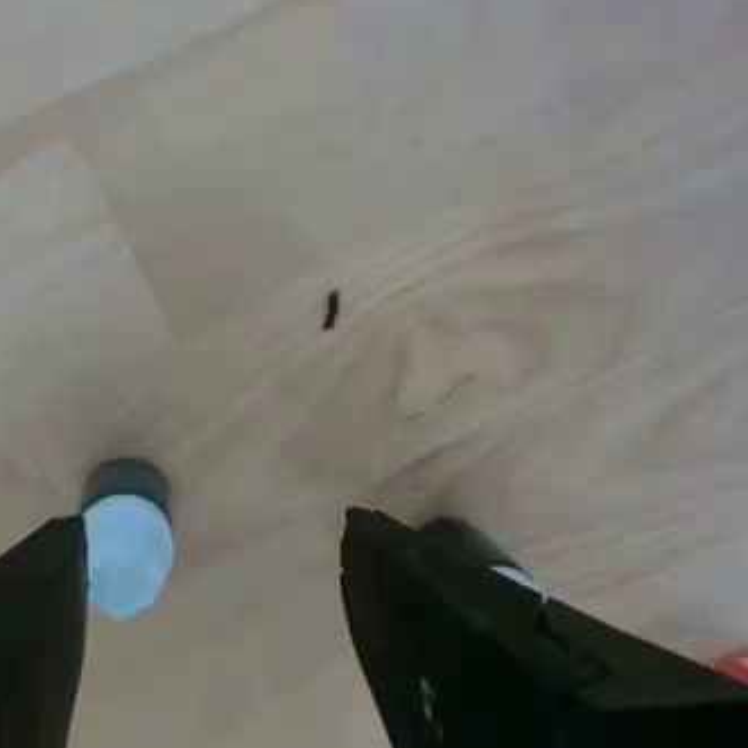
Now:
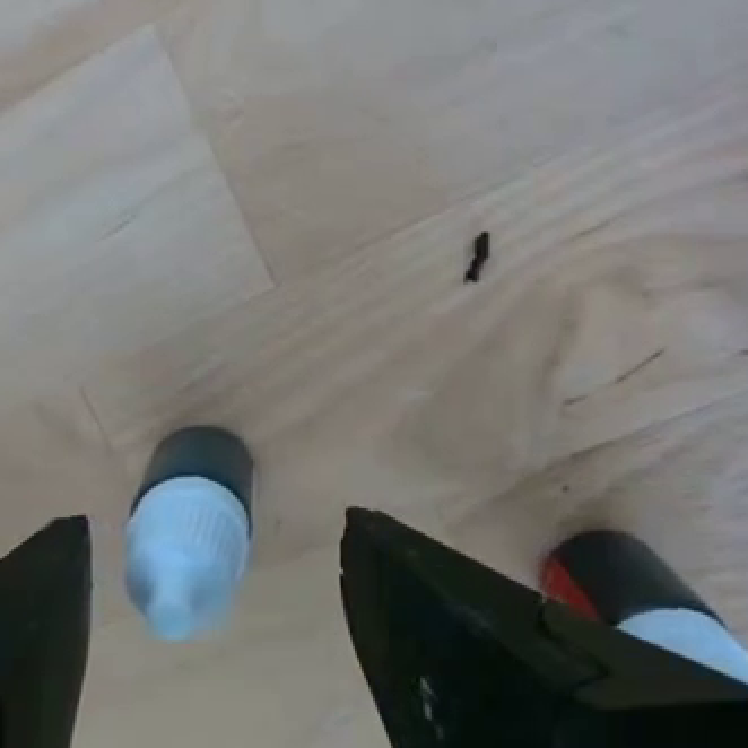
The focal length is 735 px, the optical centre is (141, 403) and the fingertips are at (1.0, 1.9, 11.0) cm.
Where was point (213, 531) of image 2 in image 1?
[143, 539]
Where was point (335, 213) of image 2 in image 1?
[220, 281]
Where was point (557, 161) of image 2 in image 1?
[381, 237]
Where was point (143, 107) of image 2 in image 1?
[66, 199]
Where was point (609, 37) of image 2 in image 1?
[410, 148]
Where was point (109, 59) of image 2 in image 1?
[37, 162]
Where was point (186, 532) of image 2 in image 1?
[120, 541]
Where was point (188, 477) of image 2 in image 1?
[121, 495]
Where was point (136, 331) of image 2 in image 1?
[64, 381]
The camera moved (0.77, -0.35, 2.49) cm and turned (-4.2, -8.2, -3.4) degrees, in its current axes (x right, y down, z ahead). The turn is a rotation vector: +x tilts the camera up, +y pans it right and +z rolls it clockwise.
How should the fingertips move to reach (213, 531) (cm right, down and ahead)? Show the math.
Match in image 1: (143, 539)
Lens distortion: small
With the camera's turn undone = (143, 539) rotated by (4.2, 8.2, 3.4) degrees = (242, 488)
Shift in y = 488 - 531 = -43 px
Pixels from centre = 488 - 403 = 85 px
Depth = (focal length × move down - pixels from centre × move ahead) / shift = (735 × (-0.35) - 85 × 2.49) / (-43) = (-257.25 - 211.65) / (-43) = -468.9 / (-43) = 10.9 cm
Right of the camera = (x - centre x) × depth / focal length = (213 - 141) × 10.9 / 735 = 1.1 cm
Down from the camera = (y - centre y) × depth / focal length = (531 - 403) × 10.9 / 735 = 1.9 cm
From the fingertips = (right, down, depth) - fingertips = (1.1, 1.9, 10.9) - (1.0, 1.9, 11.0) = (0.1, 0.0, -0.1) cm
Between the fingers? yes
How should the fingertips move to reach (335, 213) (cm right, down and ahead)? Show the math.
Match in image 1: (220, 281)
Lens distortion: small
With the camera's turn undone = (220, 281) rotated by (4.2, 8.2, 3.4) degrees = (340, 229)
Shift in y = 229 - 213 = 16 px
Pixels from centre = 229 - 403 = -174 px
Depth = (focal length × move down - pixels from centre × move ahead) / shift = (735 × (-0.35) - (-174) × 2.49) / 16 = (-257.25 - (-433.26)) / 16 = 176.01 / 16 = 11.0 cm
Right of the camera = (x - centre x) × depth / focal length = (335 - 141) × 11.0 / 735 = 2.9 cm
Down from the camera = (y - centre y) × depth / focal length = (213 - 403) × 11.0 / 735 = -2.8 cm
From the fingertips = (right, down, depth) - fingertips = (2.9, -2.8, 11.0) - (1.0, 1.9, 11.0) = (1.9, -4.7, 0.0) cm
Between the fingers? no
